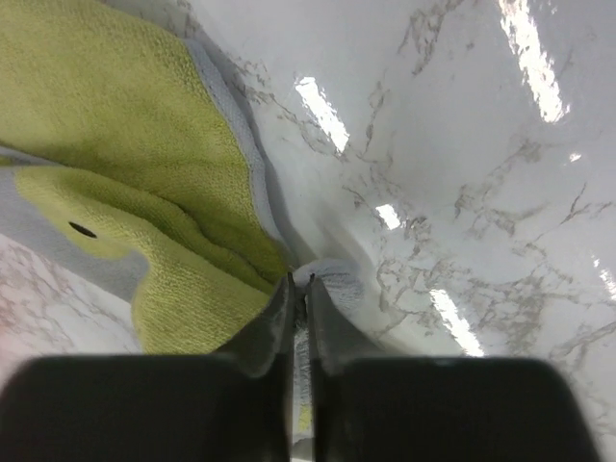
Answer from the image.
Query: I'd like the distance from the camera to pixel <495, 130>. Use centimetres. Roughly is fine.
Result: 13 cm
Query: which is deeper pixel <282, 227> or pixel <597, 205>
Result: pixel <282, 227>
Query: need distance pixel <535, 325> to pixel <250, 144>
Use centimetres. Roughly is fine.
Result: 15 cm
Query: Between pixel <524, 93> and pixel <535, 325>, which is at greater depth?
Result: pixel <535, 325>
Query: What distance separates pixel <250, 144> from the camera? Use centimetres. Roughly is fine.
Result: 15 cm
